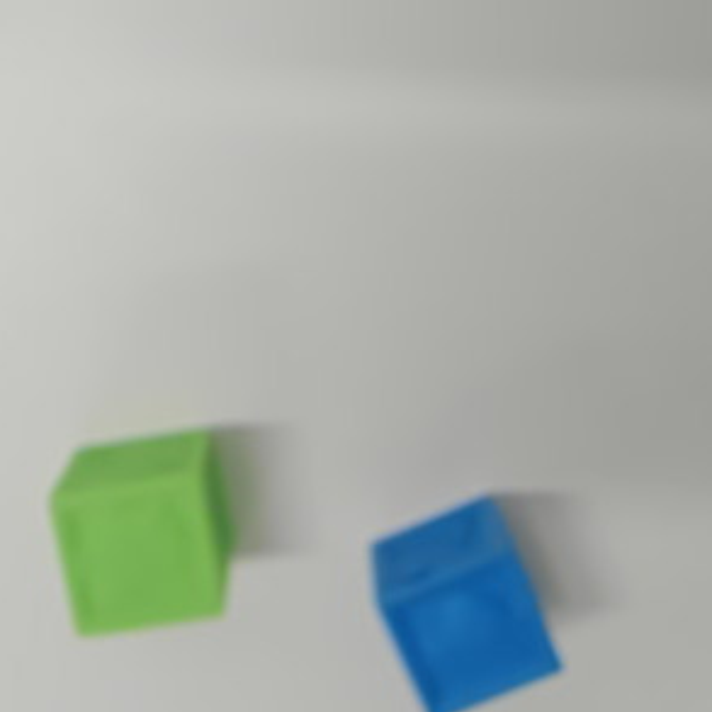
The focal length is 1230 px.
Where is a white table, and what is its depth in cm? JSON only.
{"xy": [338, 42], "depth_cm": 45.0}
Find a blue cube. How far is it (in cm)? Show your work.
Pixel: (462, 603)
Edge pixels: (425, 522), (498, 697)
Size in pixels = √((498 − 425)² + (697 − 522)²) = 190 px
Real size ≈ 7.1 cm
Distance from the camera = focal length × real size / size in pixels = 1230 × 7.1 / 190 = 46.0 cm
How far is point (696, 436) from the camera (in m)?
0.488
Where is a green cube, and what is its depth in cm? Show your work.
Pixel: (147, 528)
Edge pixels: (129, 439), (160, 626)
Size in pixels = √((160 − 129)² + (626 − 439)²) = 190 px
Real size ≈ 7.2 cm
Distance from the camera = focal length × real size / size in pixels = 1230 × 7.2 / 190 = 46.6 cm
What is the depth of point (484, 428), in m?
0.485
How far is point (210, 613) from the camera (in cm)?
44.2
